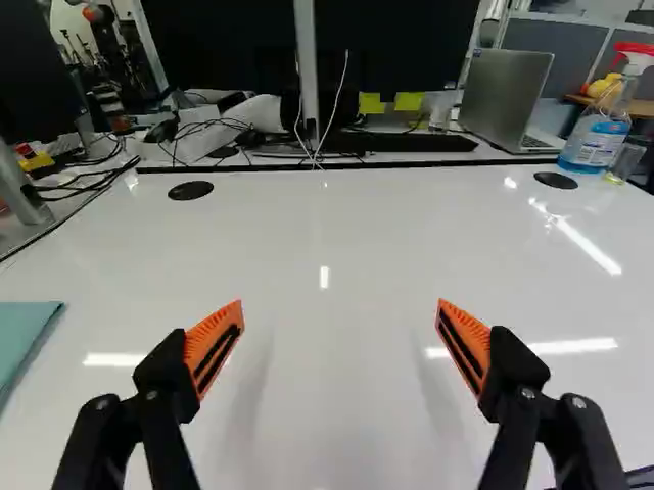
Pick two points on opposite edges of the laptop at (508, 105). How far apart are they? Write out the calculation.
True size ≈ 25.4 cm
Edge pixels: (508, 50), (508, 151)
Size in pixels = 151 - 50 = 101 px
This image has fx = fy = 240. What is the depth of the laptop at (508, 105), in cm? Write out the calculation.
Depth = focal length · true size / size in pixels = 240 · 25.4 / 101 = 60.4 cm
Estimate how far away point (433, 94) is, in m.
0.753
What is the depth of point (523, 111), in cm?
60.6
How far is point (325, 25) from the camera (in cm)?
53.0
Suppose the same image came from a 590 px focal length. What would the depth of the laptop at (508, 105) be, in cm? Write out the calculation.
Depth = focal length · true size / size in pixels = 590 · 25.4 / 101 = 148.4 cm
